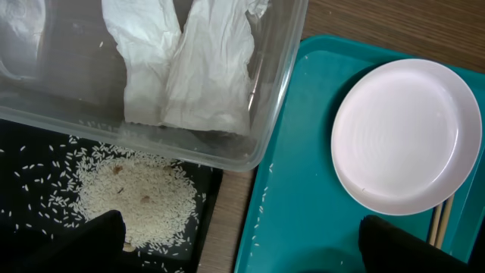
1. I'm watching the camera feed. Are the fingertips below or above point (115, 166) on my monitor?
Below
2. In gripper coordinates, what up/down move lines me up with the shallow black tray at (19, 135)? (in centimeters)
Down by 4.8 cm
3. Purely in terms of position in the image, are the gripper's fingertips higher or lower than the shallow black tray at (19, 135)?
Lower
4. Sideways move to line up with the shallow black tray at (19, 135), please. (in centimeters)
Left by 25.5 cm
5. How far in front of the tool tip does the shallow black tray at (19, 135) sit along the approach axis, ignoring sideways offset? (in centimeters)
17.9 cm
